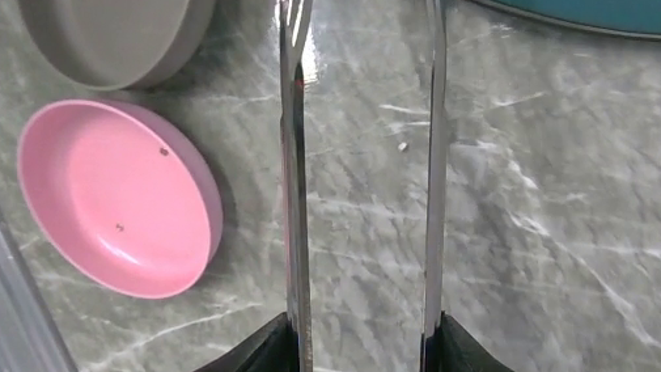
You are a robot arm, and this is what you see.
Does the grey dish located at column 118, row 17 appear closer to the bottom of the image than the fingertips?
no
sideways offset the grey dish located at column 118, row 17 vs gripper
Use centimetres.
12.9 cm to the left
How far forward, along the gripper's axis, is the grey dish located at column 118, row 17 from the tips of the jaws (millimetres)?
176 mm
